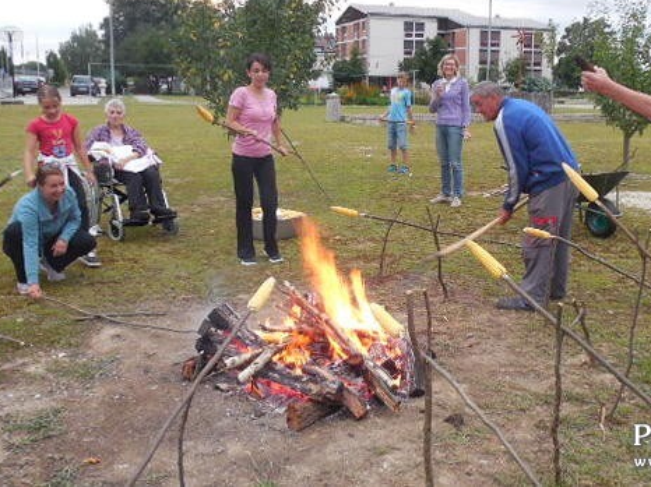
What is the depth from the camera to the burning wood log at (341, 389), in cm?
364.8
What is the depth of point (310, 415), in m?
3.563
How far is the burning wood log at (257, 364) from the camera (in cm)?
388.0
